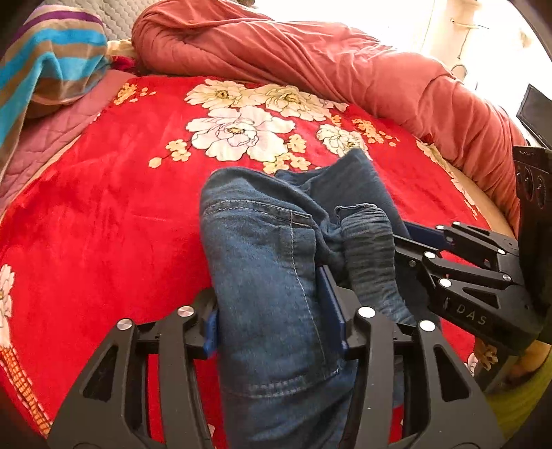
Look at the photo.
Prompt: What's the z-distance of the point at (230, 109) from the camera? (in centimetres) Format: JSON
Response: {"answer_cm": 32.8}

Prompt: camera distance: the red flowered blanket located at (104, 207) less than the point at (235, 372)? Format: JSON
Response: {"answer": false}

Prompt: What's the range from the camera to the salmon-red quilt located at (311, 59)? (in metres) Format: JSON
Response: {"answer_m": 0.401}

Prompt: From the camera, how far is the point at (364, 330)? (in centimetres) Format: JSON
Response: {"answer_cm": 6.8}

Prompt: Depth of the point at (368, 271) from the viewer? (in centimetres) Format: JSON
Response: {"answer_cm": 11.3}

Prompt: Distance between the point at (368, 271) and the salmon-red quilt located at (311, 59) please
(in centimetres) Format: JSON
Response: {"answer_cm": 51.1}

